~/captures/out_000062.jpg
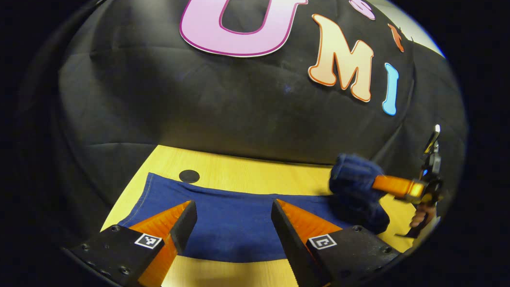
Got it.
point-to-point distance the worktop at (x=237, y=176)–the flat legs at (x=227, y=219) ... 0.171 m.
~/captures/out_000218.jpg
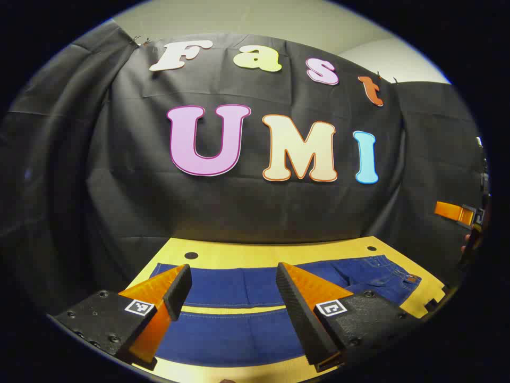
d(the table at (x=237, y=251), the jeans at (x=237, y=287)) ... 0.249 m.
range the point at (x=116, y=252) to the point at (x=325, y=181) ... 1.063 m.
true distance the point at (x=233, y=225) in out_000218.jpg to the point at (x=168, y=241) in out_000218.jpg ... 0.299 m.
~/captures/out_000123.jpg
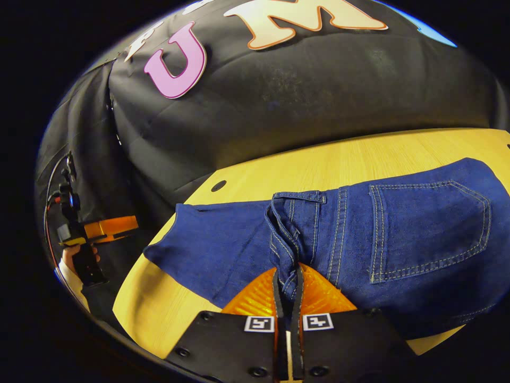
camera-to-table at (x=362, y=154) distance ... 0.268 m.
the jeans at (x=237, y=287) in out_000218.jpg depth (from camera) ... 0.405 m.
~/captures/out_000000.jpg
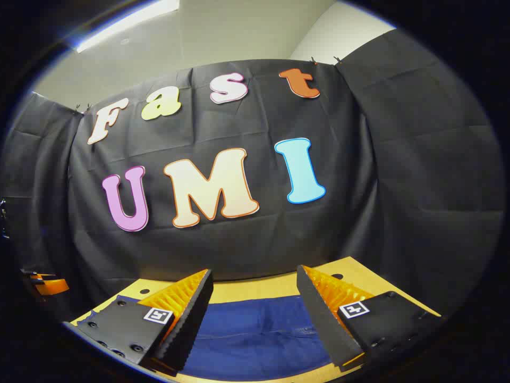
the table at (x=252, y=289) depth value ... 0.555 m.
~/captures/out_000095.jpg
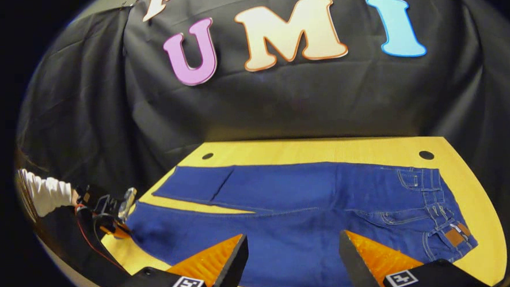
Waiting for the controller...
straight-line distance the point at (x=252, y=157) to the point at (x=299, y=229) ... 0.392 m.
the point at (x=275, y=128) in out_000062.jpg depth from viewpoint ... 0.454 m.
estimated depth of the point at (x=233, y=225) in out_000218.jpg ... 0.677 m.
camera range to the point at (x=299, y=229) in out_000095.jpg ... 0.316 m.
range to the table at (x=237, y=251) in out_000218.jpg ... 0.652 m.
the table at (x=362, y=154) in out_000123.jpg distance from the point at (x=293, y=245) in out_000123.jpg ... 0.248 m.
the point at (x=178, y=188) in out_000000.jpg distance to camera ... 0.655 m.
